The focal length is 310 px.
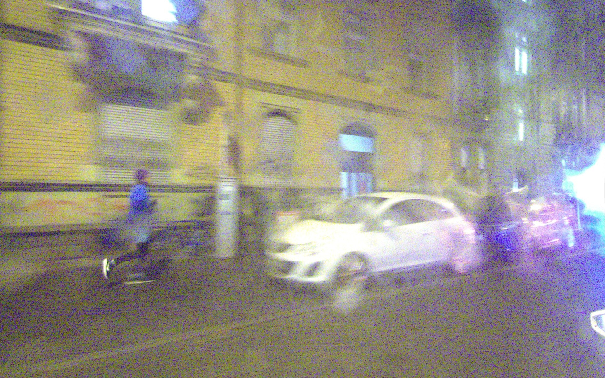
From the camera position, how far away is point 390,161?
34.4 feet

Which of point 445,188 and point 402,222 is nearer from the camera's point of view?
point 402,222

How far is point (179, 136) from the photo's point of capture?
22.8ft

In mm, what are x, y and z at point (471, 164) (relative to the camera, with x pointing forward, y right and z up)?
(13115, 7032, 1069)

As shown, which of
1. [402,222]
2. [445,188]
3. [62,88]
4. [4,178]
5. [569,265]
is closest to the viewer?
[402,222]

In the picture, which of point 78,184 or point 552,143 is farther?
point 552,143

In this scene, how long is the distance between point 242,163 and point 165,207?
209 centimetres

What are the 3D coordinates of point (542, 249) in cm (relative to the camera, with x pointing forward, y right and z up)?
(788, 603, -143)

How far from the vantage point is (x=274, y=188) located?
819 centimetres

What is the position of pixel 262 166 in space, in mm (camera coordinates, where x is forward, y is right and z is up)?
(8325, -1128, 631)

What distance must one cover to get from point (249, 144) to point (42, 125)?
4062mm

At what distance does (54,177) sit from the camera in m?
5.81

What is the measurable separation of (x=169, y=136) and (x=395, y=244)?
5344 mm

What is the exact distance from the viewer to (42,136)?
5.72 metres

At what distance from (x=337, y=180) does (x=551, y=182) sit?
591 inches

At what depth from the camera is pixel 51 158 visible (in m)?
5.80

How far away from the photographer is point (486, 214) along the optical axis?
24.4 ft

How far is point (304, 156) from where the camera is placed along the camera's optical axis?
8.77 meters

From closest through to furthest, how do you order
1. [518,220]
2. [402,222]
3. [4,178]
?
[402,222], [4,178], [518,220]

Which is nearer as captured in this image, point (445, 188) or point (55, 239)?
point (55, 239)

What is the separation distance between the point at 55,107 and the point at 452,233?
7.65m

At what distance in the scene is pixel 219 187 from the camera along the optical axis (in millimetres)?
6784

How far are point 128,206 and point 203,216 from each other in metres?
2.44
